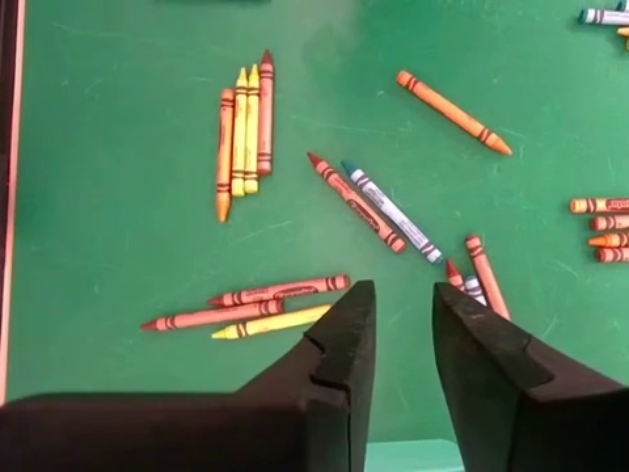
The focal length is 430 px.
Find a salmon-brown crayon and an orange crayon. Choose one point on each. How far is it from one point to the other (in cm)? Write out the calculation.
Salmon-brown crayon: at (353, 198), depth ≈ 27.7 cm
Orange crayon: at (440, 104), depth ≈ 28.6 cm
Offset across the image ≈ 8.7 cm
Depth offset = 28.6 − 27.7 = 0.9 cm
Straight-line distance = √(offset across the image² + depth offset²) = √(8.7² + 0.9²) = 8.7 cm
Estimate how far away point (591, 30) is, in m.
0.30
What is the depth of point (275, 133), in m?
0.29
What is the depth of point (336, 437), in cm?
4.1
